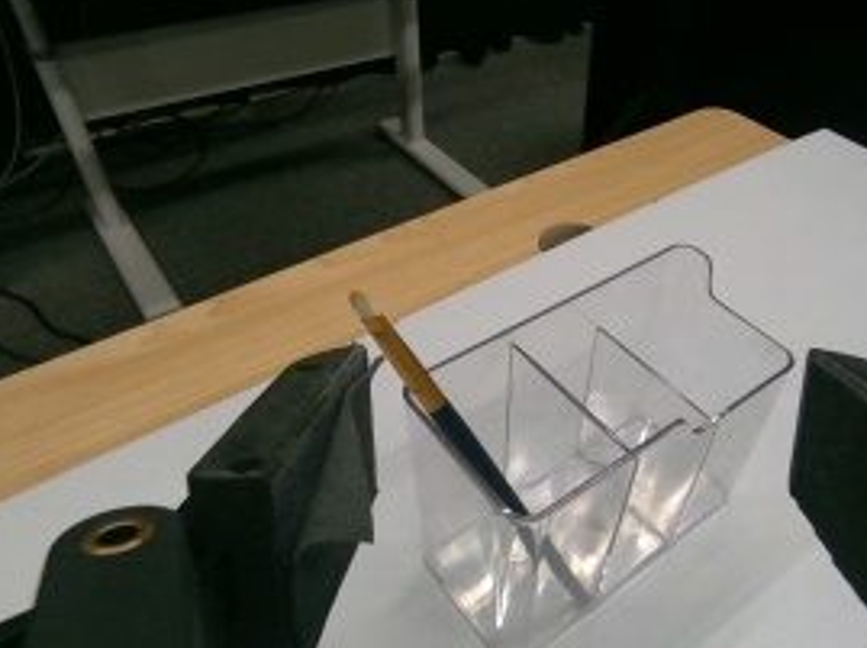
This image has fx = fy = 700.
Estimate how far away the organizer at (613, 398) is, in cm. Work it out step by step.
Physical span ≈ 15.2 cm
Edge pixels: (422, 560), (737, 313)
Span in pixels = √((737 − 422)² + (560 − 313)²) = 400 px
Distance from the camera = focal length × physical span ÷ span in pixels = 700 × 15.2 ÷ 400 = 26.6 cm
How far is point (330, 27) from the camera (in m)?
1.567
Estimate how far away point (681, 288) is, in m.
0.271
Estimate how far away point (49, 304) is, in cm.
137.5
